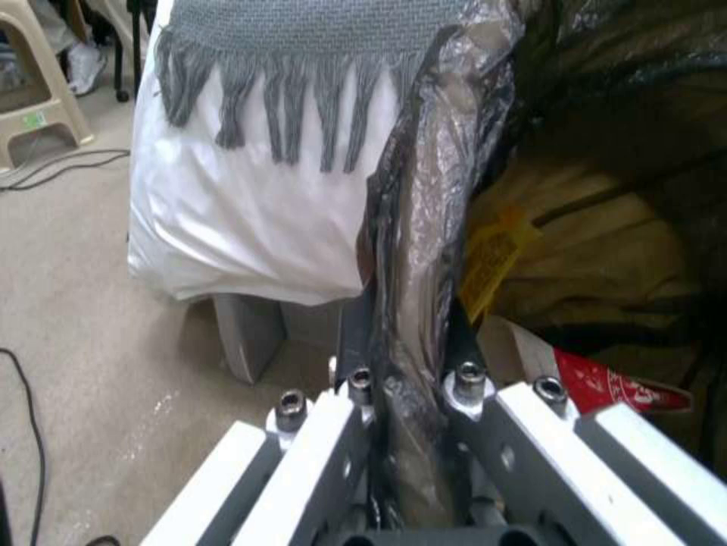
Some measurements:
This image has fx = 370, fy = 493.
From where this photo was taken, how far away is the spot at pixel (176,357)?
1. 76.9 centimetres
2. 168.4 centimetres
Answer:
1.
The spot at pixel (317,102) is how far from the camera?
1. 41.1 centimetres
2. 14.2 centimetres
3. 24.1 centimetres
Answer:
1.
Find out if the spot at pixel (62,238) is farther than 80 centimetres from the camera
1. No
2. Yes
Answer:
2.
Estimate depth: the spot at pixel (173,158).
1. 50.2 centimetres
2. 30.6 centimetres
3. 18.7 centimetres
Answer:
1.
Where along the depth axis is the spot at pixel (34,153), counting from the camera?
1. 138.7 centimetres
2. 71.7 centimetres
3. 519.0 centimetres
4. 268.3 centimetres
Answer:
1.
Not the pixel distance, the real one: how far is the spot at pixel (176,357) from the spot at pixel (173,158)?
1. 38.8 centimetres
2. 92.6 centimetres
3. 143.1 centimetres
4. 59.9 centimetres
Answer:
1.
